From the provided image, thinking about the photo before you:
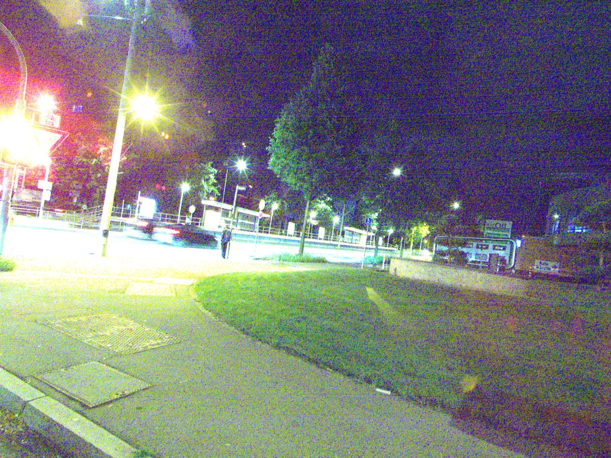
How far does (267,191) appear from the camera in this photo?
2873 inches

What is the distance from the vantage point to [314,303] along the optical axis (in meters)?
6.46

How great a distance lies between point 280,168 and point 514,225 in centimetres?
4746

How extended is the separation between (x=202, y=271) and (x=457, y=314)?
799 centimetres

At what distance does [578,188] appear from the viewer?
48.5 m

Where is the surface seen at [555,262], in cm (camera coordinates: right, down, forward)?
(3638, 469, 5595)

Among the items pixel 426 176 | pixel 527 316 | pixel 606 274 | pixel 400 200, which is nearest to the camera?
pixel 527 316

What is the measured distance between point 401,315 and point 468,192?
6052cm

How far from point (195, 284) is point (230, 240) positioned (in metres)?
10.5

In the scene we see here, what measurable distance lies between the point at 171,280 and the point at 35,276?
2884 millimetres

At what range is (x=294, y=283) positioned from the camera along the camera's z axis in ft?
26.9

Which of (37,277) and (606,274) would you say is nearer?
(37,277)

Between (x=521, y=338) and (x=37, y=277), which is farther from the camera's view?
(x=37, y=277)

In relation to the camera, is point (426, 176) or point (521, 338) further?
point (426, 176)

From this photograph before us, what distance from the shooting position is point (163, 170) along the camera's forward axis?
207 ft

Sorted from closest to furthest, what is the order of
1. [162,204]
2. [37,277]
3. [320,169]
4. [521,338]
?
[521,338] → [37,277] → [320,169] → [162,204]

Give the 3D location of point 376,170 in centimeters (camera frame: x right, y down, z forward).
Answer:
(670, -530, 3618)

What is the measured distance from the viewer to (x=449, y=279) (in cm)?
780

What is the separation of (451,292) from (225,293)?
4.34 meters

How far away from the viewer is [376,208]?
118ft

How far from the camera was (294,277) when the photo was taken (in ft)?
29.9

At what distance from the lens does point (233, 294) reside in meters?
7.47

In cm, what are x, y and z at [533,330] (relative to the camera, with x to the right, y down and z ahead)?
(329, 141, 550)
